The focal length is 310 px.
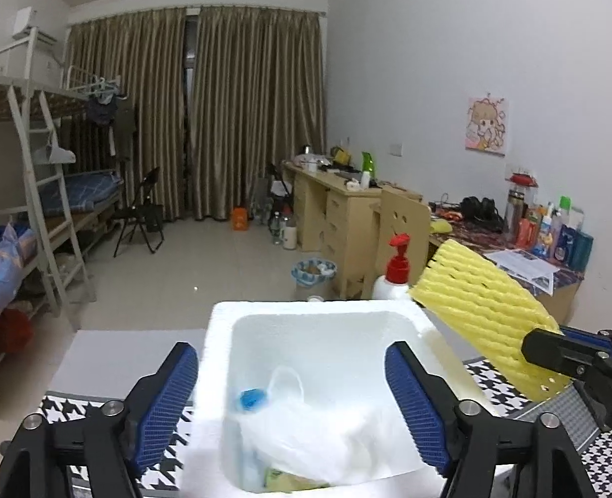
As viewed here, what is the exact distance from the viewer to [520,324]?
134 millimetres

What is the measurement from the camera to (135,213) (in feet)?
8.763

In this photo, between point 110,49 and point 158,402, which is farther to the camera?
point 110,49

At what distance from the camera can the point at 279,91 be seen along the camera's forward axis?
3.402 metres

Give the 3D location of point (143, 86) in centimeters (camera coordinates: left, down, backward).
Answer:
(188.8, -195.3, -289.1)

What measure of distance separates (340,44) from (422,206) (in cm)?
289.4

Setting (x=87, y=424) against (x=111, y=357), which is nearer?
(x=87, y=424)

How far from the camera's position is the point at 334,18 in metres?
3.025

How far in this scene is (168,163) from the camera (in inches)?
130.91

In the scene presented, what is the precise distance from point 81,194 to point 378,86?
3.004 metres

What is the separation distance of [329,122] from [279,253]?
1836 millimetres

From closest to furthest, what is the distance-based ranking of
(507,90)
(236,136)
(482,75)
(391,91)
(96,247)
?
(507,90) < (482,75) < (391,91) < (96,247) < (236,136)

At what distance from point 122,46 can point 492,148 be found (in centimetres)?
390.7

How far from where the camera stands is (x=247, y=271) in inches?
94.25

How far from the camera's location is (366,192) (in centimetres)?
181.5

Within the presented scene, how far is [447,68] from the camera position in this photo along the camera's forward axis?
154.2cm

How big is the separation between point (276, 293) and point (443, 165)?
1.408 m

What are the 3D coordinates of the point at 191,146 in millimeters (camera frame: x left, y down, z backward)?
(1348, -1235, -3339)

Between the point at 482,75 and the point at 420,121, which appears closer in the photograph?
the point at 482,75

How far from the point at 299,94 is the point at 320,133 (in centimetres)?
57.1

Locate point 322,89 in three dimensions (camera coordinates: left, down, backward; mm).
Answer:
(-235, -2034, -3535)

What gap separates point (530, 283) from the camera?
71.4cm

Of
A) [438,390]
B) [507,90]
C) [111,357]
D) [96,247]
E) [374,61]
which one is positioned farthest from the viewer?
[96,247]
